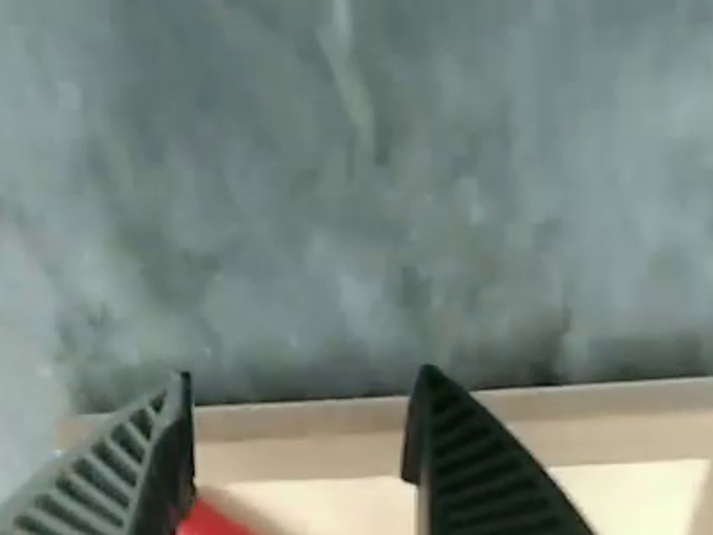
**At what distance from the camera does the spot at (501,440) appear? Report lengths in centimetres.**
11.0 cm

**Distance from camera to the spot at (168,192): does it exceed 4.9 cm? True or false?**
true

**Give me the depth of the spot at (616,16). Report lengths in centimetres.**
11.7 cm

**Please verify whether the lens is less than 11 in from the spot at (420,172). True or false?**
true

